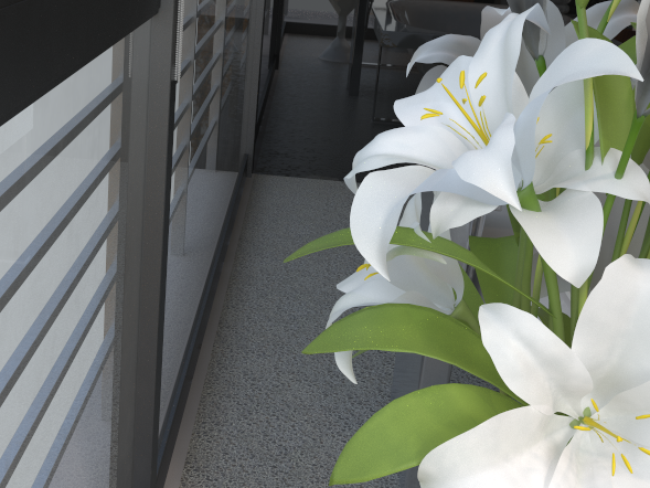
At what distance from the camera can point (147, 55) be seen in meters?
2.20

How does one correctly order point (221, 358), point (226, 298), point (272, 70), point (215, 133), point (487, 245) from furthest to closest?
point (272, 70), point (215, 133), point (226, 298), point (221, 358), point (487, 245)

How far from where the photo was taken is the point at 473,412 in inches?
27.6

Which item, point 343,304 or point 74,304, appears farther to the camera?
point 74,304

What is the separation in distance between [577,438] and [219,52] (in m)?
2.92

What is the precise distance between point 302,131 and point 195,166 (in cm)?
124

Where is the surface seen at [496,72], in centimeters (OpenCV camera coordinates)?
(12, -12, 70)

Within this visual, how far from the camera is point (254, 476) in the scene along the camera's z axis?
2.06 m

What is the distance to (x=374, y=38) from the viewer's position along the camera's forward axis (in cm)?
399

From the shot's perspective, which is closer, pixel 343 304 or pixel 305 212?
pixel 343 304

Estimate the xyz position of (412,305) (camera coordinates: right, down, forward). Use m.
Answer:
(0.07, 0.05, 0.77)

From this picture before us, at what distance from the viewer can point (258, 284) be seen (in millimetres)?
3033

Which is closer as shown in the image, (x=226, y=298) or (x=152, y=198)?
(x=152, y=198)

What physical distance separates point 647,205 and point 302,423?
1.52 meters

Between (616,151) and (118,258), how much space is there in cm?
165

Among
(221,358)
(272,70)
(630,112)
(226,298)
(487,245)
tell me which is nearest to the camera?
(630,112)

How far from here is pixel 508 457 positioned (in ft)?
2.15

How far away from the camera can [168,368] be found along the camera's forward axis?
248 cm

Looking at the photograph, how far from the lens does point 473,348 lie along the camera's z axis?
0.76m

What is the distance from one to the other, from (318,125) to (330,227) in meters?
0.67

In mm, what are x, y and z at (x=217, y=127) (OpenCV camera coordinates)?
(-398, -432, 3602)

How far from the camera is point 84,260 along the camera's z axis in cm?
233

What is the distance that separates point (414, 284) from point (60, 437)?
1.76 metres
